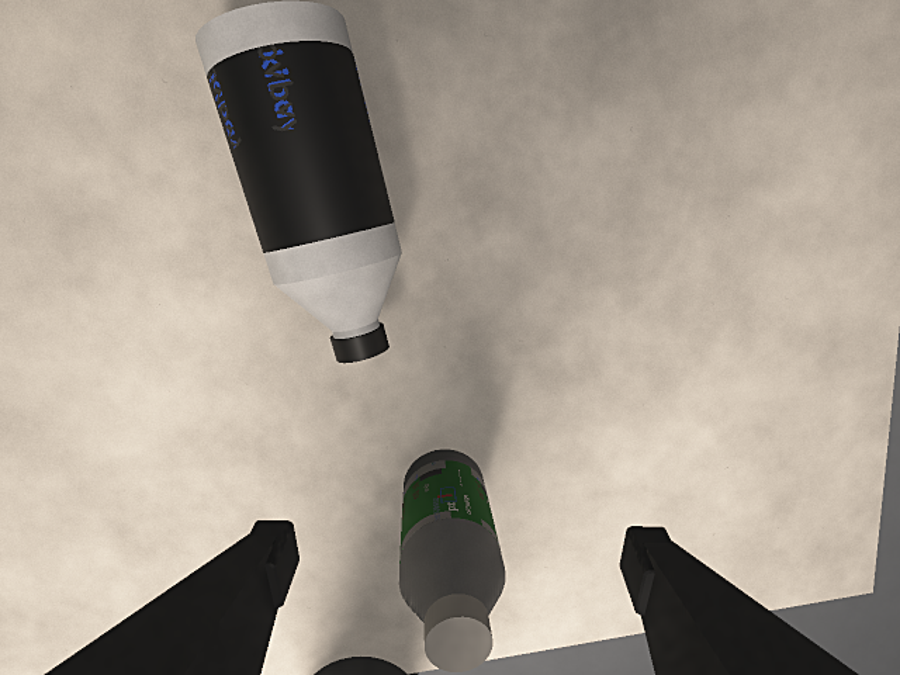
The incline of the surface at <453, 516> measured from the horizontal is 90 degrees.
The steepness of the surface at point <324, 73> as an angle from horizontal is 39 degrees.
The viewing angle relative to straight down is 15 degrees.
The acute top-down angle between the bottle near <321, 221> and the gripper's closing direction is 77 degrees.
